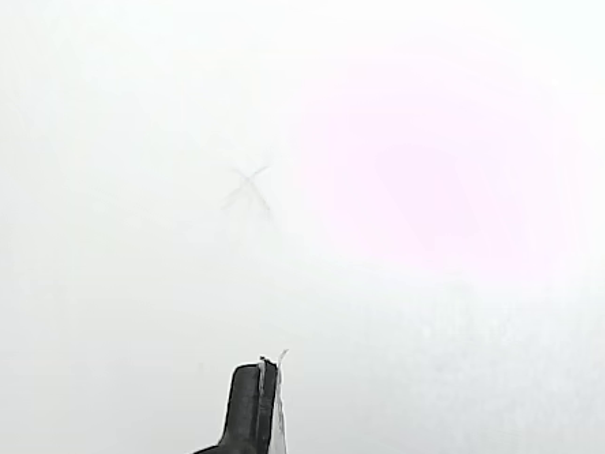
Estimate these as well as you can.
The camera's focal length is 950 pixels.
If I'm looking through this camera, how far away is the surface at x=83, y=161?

27.8 centimetres.

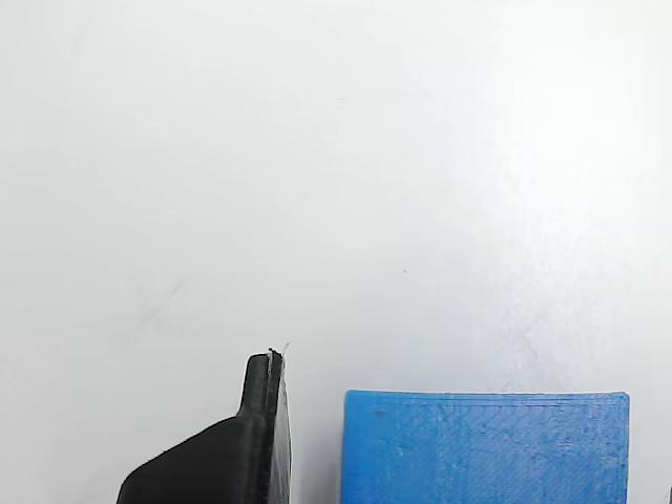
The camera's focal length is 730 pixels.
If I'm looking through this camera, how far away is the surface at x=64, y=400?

19.2 centimetres.

